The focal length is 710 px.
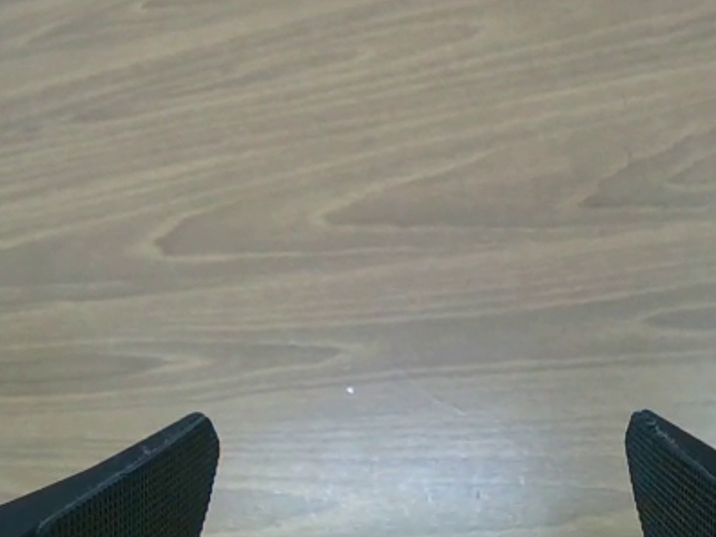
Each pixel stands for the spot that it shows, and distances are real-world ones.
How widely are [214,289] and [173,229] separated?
51mm

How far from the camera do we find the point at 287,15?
440 mm

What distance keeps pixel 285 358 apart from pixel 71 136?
0.757 feet

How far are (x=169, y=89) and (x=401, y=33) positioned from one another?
0.504ft

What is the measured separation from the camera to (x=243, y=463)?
352mm

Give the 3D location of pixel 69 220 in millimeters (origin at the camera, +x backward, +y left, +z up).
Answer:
(-463, 175, 28)

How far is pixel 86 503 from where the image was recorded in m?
0.10

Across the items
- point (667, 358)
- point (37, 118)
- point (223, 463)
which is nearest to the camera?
point (667, 358)

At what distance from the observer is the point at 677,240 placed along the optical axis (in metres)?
0.29

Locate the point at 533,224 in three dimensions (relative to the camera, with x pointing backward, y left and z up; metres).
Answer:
(-0.327, -0.082, 0.021)

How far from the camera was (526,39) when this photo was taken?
36.2 cm

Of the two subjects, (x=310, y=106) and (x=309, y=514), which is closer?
(x=309, y=514)

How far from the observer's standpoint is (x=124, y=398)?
39.9 centimetres

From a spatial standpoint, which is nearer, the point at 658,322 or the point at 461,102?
the point at 658,322

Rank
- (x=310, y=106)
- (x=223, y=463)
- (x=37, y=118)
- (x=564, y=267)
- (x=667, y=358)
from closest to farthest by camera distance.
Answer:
(x=667, y=358) < (x=564, y=267) < (x=223, y=463) < (x=310, y=106) < (x=37, y=118)

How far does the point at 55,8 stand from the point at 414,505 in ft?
1.42

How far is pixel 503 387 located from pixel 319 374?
9.3 centimetres

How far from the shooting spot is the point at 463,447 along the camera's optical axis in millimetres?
306

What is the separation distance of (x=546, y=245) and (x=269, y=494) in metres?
0.18

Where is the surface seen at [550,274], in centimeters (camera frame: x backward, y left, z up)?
(-31.5, -8.7, -0.3)

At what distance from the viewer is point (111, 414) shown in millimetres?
399

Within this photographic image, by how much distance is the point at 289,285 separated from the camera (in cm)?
37.5

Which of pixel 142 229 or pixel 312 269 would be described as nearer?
pixel 312 269
